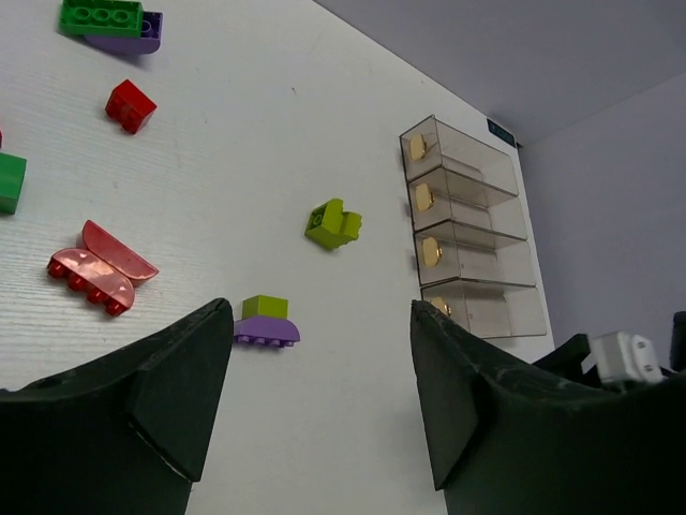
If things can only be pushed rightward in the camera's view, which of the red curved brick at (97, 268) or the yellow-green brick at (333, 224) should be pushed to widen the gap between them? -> the yellow-green brick
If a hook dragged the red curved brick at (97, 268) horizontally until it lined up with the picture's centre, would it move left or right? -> right
